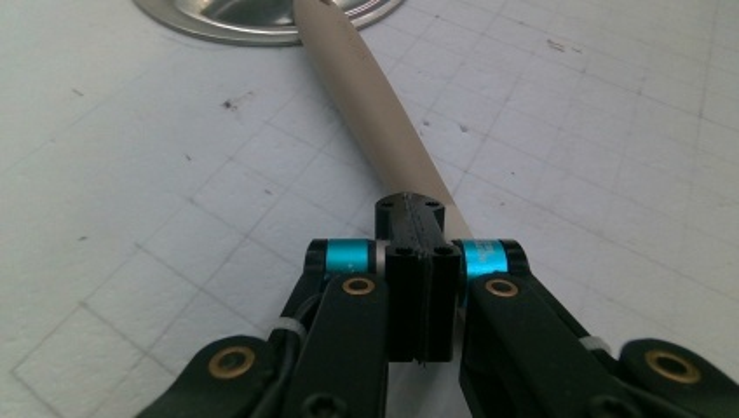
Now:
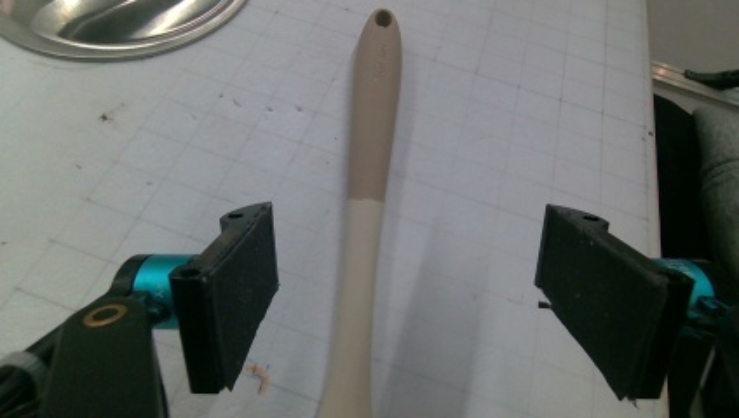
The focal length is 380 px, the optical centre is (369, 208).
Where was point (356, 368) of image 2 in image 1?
out of view
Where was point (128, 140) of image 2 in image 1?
[250, 134]
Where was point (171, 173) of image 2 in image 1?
[297, 183]
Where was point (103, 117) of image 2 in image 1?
[227, 104]
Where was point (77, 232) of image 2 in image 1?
[170, 240]
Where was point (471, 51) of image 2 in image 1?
[688, 88]
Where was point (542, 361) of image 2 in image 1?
out of view
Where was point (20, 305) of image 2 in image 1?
[80, 328]
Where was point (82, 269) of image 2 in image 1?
[166, 292]
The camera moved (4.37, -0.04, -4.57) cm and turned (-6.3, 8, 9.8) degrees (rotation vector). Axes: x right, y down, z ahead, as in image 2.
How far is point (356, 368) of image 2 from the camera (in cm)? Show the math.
Match in image 1: out of view, so can't triangulate
Depth by eye ≈ 13.7 cm
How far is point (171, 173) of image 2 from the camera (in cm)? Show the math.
Match in image 1: (297, 183)
Lens distortion: small
Without the rotation = (297, 183) rotated by (6.3, -8, -9.8) degrees = (232, 157)
Parallax in x = 232 − 171 = 61 px
Pixels from centre = 232 − 369 = -137 px
Depth = (focal length × move right − pixels from centre × move ahead) ÷ parallax = (380 × 4.37 − (-137) × (-4.57)) ÷ 61 = (1660.6 − 626.09) ÷ 61 = 1034.51 ÷ 61 = 17.0 cm
